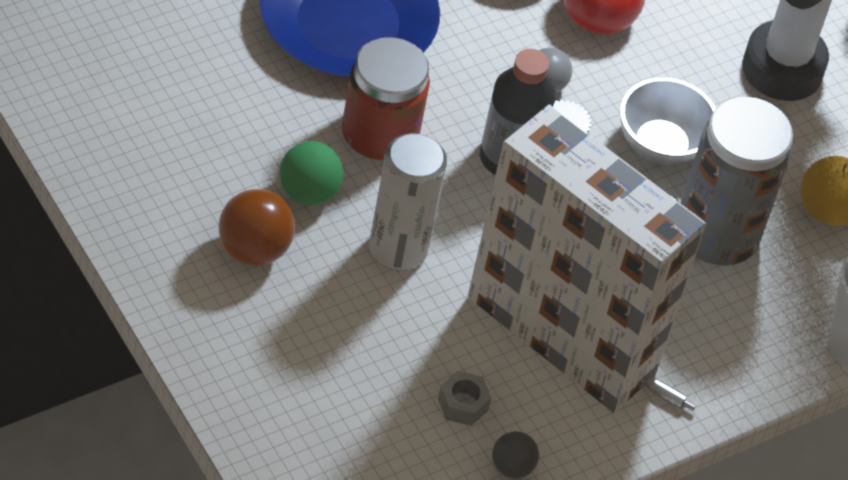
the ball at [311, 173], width Around 0.05 meters.
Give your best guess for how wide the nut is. Around 0.04 meters.
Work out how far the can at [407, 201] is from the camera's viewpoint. Around 2.60 meters.
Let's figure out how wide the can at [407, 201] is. Around 0.05 meters.
